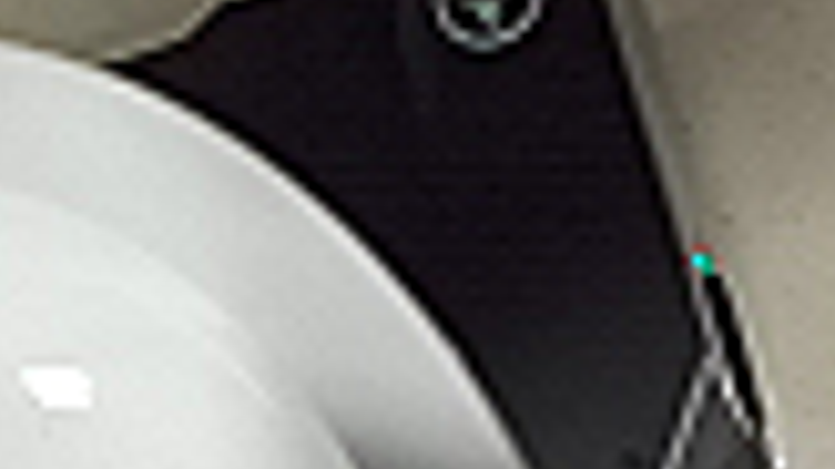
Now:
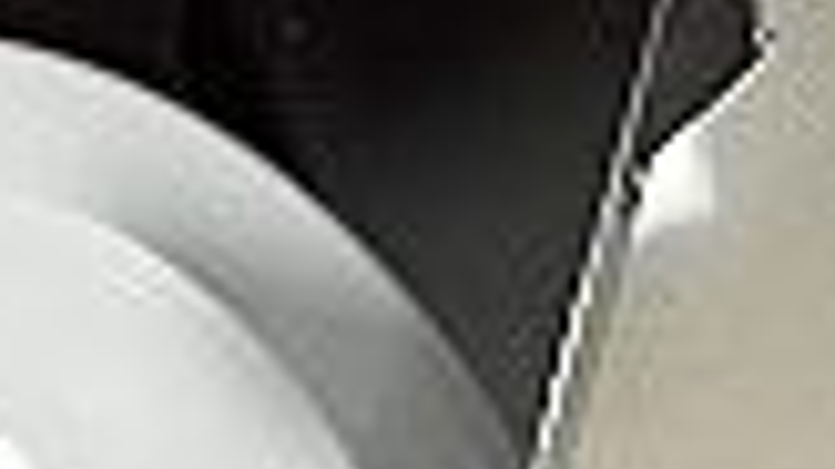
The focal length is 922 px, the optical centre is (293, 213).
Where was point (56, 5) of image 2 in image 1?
hidden
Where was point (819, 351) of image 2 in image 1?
out of view
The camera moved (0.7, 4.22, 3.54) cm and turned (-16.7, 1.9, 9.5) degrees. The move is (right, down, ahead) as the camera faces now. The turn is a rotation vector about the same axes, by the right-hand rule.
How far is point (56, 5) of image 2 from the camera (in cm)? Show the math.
Match in image 1: hidden, so can't triangulate
Estimated depth ≈ 50.0 cm
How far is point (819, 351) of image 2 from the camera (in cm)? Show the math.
Match in image 1: out of view, so can't triangulate
Estimated depth ≈ 66.2 cm
